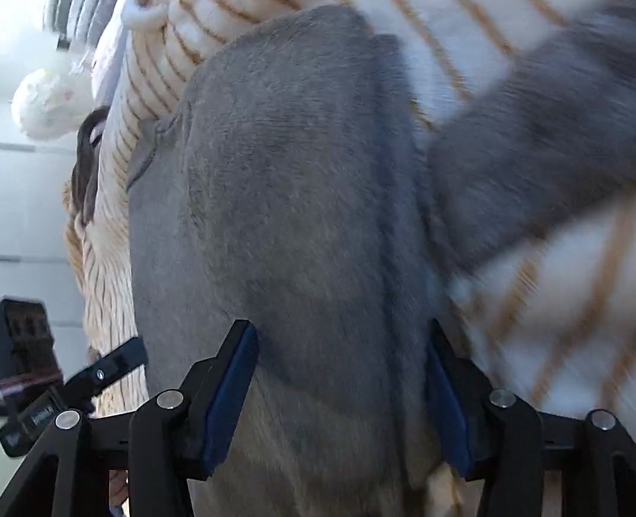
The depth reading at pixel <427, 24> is 9.9 centimetres.
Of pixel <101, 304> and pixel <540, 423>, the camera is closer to pixel <540, 423>.
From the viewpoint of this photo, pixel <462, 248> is 10.0 centimetres away.
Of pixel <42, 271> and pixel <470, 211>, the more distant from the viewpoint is pixel <42, 271>.
